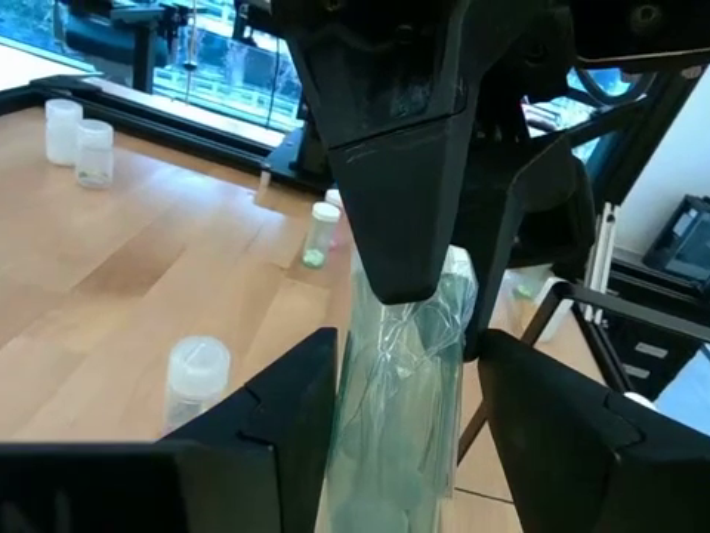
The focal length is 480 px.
How far back from the lens is the spot at 241,67?
A: 481.7 centimetres
B: 274.4 centimetres
Answer: B: 274.4 centimetres
What depth would a depth sensor at the camera report for the spot at 22,187?
A: 46.5 centimetres
B: 22.4 centimetres
Answer: A: 46.5 centimetres
Determine whether the spot at 460,465 is positioned at a distance of less than 51 centimetres from the camera.
A: No
B: Yes
Answer: B: Yes
